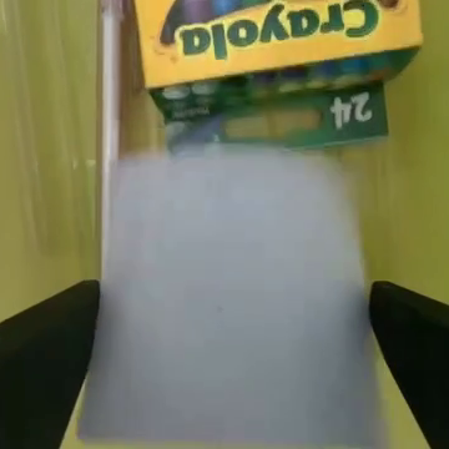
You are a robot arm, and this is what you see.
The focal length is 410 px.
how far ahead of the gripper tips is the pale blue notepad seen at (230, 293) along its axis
1.2 cm
